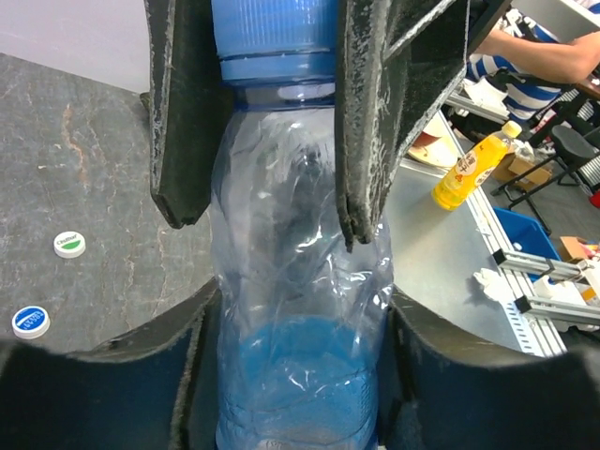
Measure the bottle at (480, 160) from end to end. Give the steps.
Actual size: about 21.8 cm
Opposite edges: (438, 203), (517, 124)
Size in the image = sqrt((517 - 438)^2 + (203 - 124)^2) = 112 px
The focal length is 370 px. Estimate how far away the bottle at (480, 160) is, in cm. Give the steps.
Depth = focal length * actual size / size in the image = 370 * 21.8 / 112 = 72.0 cm
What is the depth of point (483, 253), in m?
0.782
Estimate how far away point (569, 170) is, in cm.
239.0
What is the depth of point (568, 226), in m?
2.859
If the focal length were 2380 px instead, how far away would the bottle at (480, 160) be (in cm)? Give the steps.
Depth = focal length * actual size / size in the image = 2380 * 21.8 / 112 = 463.2 cm
